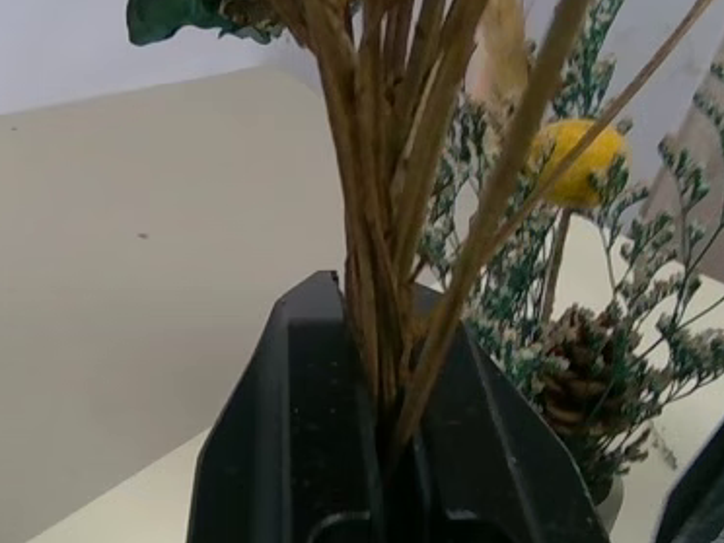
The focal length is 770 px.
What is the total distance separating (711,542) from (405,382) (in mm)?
132

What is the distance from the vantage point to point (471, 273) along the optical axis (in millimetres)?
67

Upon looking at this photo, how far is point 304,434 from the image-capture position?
2.60 inches

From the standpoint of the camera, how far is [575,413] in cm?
23.9

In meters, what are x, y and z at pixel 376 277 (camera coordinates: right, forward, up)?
(0.001, 0.071, 0.000)

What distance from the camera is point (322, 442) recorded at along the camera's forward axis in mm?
66

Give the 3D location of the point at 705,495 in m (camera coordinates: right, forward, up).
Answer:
(0.075, 0.178, -0.049)

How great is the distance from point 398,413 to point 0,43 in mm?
649

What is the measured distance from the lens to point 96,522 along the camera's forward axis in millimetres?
348

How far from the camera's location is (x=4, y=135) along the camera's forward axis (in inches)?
25.13

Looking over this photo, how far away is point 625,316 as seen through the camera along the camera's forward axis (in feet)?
0.738

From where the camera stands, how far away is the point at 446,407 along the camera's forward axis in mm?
69

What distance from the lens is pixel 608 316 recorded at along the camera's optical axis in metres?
0.232

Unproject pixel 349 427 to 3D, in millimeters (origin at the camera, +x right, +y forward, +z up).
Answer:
(-1, 67, -13)
